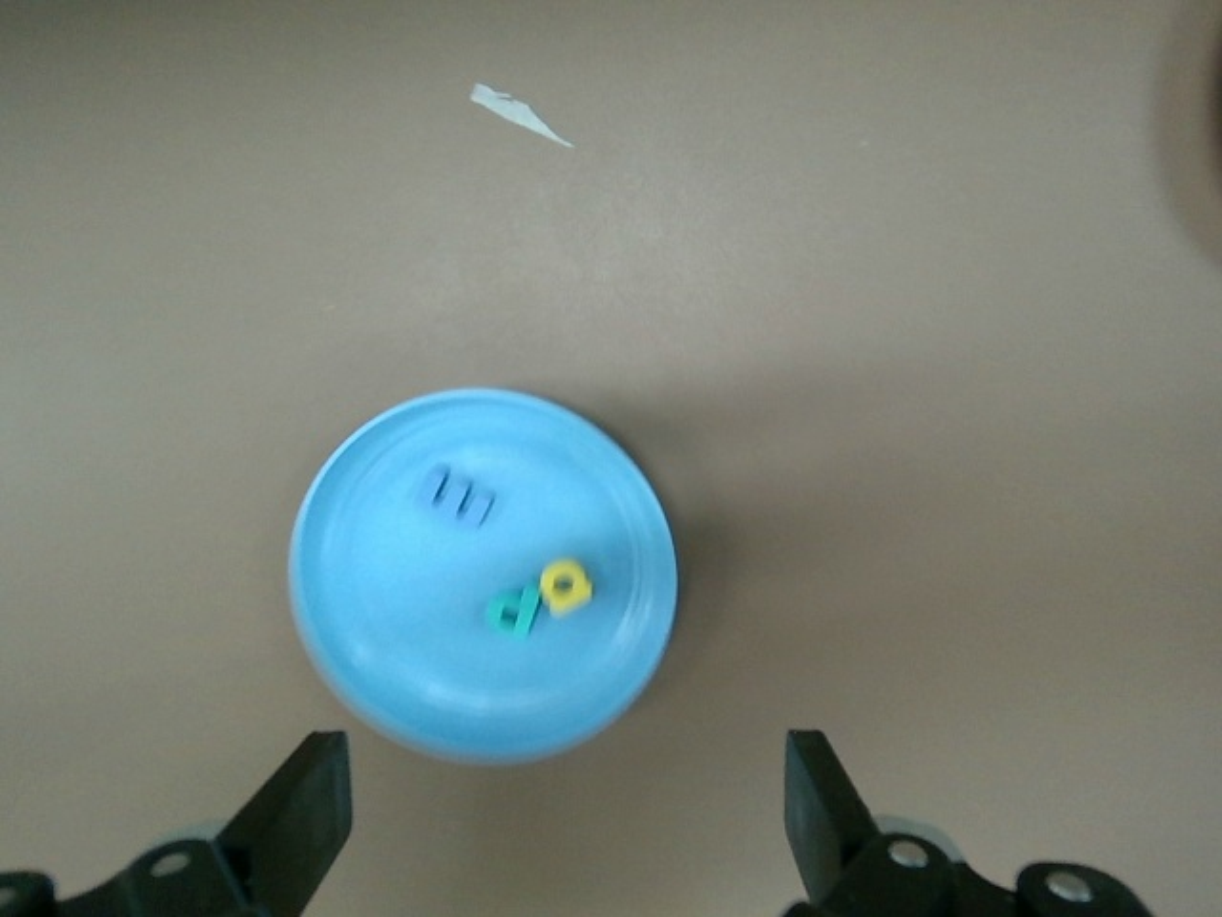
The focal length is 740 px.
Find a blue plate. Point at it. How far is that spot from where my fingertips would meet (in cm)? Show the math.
Where the fingertips would meet: at (570, 746), depth ≈ 16.4 cm
Blue plate: at (434, 516), depth ≈ 39.4 cm
Ahead = object depth − fingertip depth = 39.4 − 16.4 = 23.0 cm
Right of the fingertips ≈ -8.7 cm
Down from the fingertips ≈ -3.6 cm
Total distance = √(ahead² + right² + down²) = √(23.0² + (-8.7)² + (-3.6)²) = 24.9 cm
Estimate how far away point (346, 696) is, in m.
0.416
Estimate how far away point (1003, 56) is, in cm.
35.8
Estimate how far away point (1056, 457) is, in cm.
39.4
